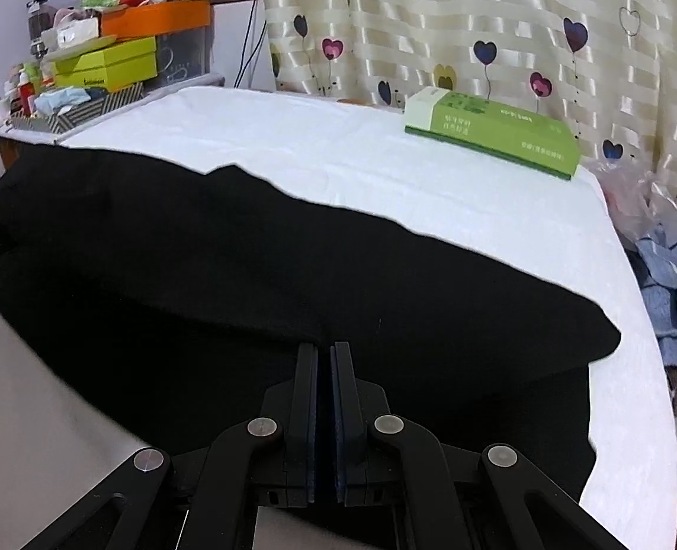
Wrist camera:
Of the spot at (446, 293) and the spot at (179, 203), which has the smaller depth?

Of the spot at (446, 293) and the spot at (179, 203), the camera is closer to the spot at (446, 293).

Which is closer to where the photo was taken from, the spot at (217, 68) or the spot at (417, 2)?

For the spot at (217, 68) versus the spot at (417, 2), closer to the camera is the spot at (417, 2).

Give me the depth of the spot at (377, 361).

From the lens, the spot at (377, 361) is about 172 millimeters away.

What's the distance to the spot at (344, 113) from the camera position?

The spot at (344, 113) sits 497 millimeters from the camera.

